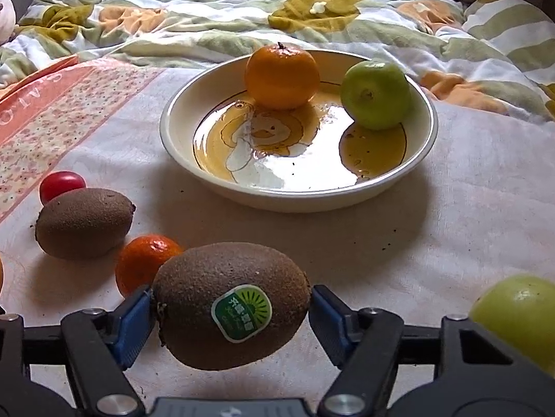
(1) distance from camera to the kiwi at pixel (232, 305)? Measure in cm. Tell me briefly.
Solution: Measured from the camera, the kiwi at pixel (232, 305) is 11.8 cm away.
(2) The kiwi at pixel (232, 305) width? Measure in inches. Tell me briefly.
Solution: A gripper closing on the kiwi at pixel (232, 305) needs an opening of about 2.1 in.
